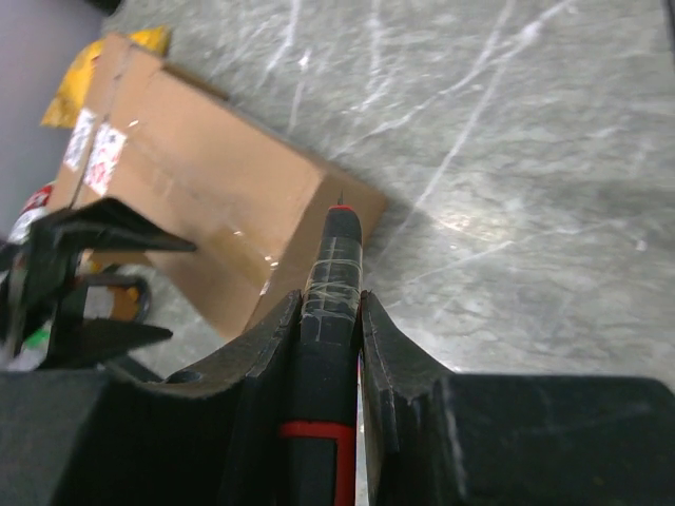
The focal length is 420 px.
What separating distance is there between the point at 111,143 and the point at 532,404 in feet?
1.80

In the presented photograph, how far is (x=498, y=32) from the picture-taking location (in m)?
0.34

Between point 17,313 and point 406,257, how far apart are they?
0.947 feet

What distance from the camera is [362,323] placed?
120mm

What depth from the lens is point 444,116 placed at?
1.187 feet

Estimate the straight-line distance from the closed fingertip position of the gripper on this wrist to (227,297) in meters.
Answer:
0.21

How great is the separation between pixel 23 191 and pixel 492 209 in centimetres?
78.0

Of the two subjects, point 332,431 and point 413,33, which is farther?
point 413,33

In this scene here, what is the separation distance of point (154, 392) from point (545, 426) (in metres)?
0.04

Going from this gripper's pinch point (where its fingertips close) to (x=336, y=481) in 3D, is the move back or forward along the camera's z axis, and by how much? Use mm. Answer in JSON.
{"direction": "back", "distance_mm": 51}

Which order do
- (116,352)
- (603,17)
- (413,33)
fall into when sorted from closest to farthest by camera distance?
(603,17)
(116,352)
(413,33)

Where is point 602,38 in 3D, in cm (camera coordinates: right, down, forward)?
(18.9, -15.6, 30.0)

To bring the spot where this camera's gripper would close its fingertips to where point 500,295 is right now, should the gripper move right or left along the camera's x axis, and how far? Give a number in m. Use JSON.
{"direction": "right", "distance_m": 0.126}

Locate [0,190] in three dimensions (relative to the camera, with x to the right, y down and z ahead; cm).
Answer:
(-57.8, -10.1, 68.7)

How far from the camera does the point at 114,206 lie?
0.34 meters

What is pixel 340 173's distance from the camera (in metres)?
0.34

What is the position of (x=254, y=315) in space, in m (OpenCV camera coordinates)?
(-0.071, 0.051, 0.324)

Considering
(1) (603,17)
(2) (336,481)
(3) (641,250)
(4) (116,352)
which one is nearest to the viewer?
(2) (336,481)

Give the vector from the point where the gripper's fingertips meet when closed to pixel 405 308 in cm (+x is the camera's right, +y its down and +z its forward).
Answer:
(5.8, 3.2, 21.5)

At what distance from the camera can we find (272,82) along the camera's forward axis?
18.94 inches

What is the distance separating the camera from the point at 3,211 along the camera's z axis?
2.282 feet

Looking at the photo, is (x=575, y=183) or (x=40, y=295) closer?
(x=40, y=295)

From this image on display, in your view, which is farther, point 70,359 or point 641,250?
point 70,359

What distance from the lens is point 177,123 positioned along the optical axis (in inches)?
15.84

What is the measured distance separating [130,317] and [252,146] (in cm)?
34.7

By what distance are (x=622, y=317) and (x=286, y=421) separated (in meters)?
0.27

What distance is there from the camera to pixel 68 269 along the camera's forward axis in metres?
0.31
